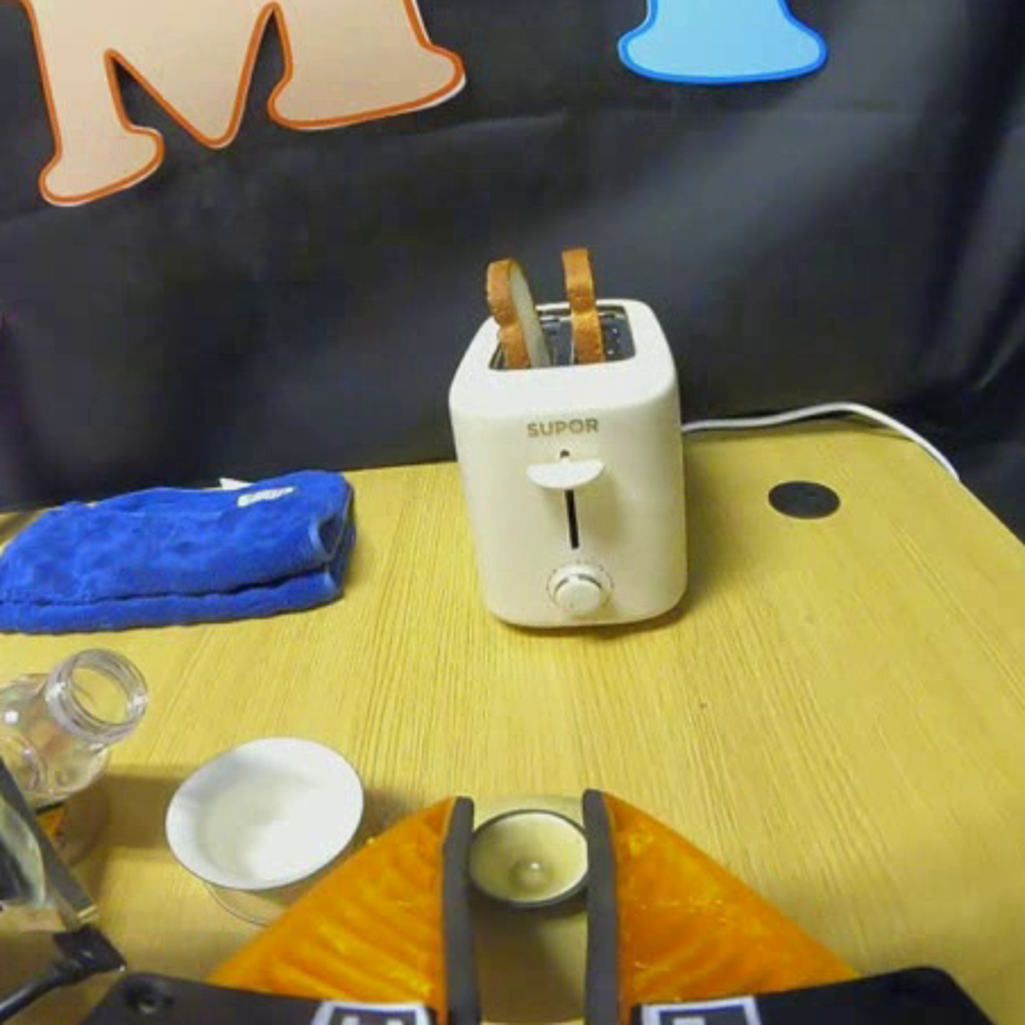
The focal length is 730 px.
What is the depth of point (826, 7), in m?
0.409
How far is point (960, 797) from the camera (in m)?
0.269
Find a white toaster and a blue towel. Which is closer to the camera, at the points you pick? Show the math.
White toaster: pixel (572, 461), depth ~ 36.3 cm
Blue towel: pixel (157, 556), depth ~ 51.6 cm
Comparison: 36.3 < 51.6
Closer to the camera: white toaster
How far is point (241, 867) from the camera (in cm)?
23.6
